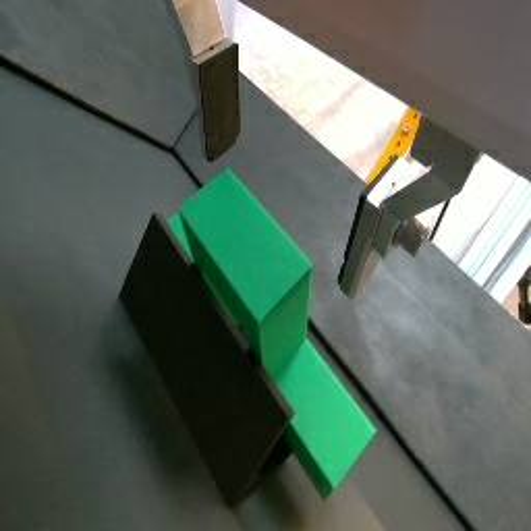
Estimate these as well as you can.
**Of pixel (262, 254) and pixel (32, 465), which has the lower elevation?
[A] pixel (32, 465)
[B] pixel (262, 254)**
[A]

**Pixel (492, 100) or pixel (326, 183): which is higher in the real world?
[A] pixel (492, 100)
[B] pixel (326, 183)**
[A]

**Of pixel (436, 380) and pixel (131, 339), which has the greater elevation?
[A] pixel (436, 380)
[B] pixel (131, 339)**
[A]

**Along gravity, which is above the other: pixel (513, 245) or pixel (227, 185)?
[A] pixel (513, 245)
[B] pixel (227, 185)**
[A]

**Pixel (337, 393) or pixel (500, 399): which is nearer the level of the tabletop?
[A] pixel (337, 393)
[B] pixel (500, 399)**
[A]

